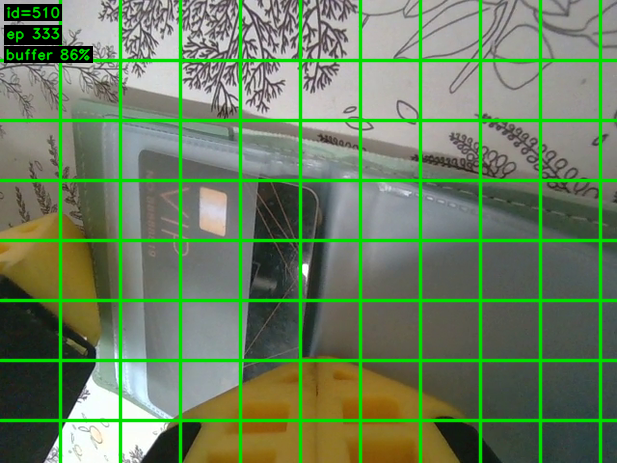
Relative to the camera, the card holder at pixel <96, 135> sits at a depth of 115mm.
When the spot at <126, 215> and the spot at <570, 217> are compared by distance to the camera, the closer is the spot at <570, 217>.
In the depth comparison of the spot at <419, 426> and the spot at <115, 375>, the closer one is the spot at <419, 426>.
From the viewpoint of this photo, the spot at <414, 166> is 75mm away.
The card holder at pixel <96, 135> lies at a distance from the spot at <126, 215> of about 26mm.
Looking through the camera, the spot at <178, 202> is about 104mm away.
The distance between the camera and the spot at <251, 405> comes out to 70mm.
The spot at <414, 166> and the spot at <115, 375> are 138mm apart.
